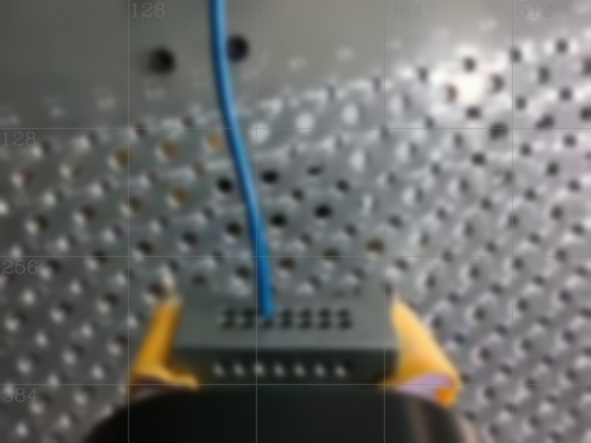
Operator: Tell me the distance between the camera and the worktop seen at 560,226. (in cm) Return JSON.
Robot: {"result_cm": 28.3}
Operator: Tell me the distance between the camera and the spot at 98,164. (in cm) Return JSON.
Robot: {"result_cm": 26.0}
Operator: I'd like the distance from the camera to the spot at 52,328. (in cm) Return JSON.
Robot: {"result_cm": 27.1}
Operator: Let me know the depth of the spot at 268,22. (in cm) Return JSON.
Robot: {"result_cm": 25.5}
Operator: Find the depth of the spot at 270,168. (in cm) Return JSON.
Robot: {"result_cm": 26.7}
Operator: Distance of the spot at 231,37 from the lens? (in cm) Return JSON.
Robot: {"result_cm": 25.2}
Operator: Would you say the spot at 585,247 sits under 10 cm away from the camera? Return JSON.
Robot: {"result": false}
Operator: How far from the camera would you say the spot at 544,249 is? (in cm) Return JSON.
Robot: {"result_cm": 28.4}
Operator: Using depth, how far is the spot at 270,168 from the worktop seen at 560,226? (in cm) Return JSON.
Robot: {"result_cm": 13.2}
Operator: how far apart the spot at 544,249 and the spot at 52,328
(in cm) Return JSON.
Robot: {"result_cm": 22.1}
